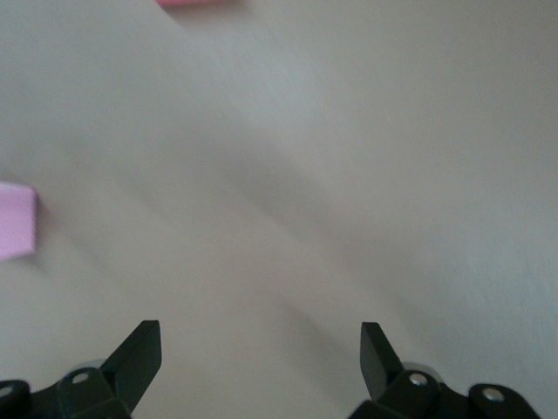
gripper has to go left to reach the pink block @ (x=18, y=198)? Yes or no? Yes
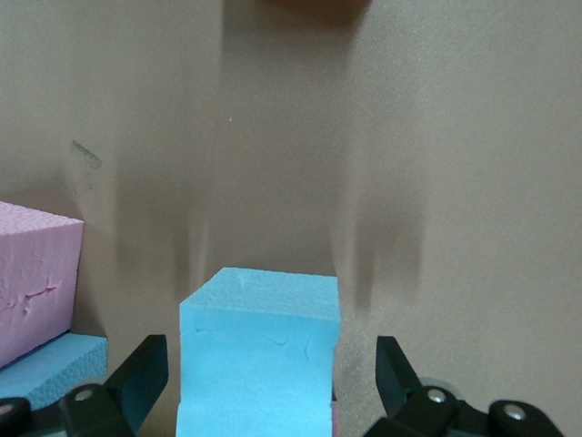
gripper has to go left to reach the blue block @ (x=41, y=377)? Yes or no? Yes
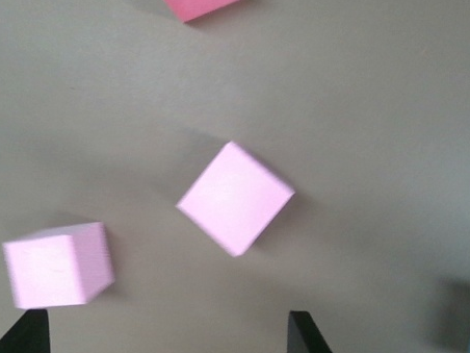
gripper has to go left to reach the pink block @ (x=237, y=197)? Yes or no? No
